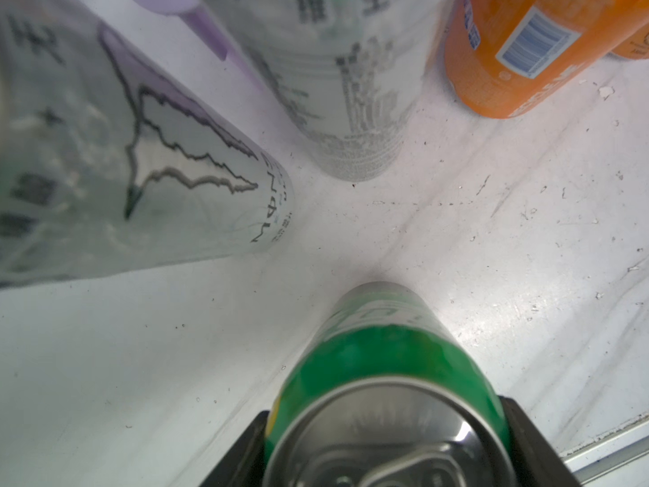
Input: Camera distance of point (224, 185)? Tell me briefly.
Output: Depth: 9.3 cm.
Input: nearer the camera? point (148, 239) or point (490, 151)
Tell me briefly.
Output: Pretty sure it's point (148, 239).
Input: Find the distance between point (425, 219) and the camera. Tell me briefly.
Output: The depth is 17.3 cm.
